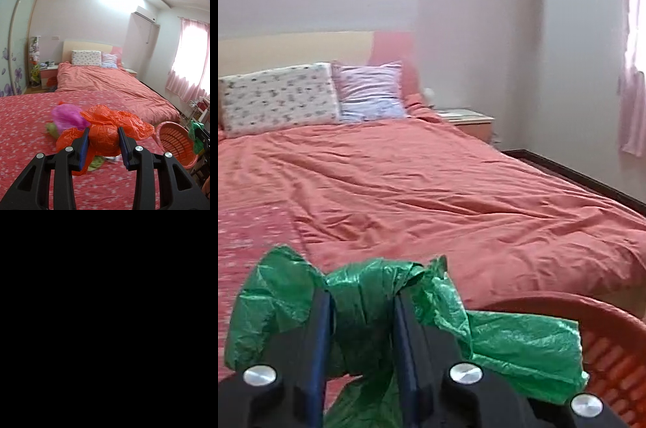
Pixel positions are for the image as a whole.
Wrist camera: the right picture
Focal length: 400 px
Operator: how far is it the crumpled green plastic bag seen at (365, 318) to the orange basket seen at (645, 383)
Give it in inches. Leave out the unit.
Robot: 14.6
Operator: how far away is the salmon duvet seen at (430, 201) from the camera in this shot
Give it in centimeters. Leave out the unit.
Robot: 129.8
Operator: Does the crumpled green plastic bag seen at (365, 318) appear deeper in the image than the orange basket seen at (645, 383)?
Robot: no
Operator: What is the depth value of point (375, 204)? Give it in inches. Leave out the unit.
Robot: 49.3
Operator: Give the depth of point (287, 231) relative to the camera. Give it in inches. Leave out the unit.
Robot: 19.9
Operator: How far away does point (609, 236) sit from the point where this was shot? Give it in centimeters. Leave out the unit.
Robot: 108.5
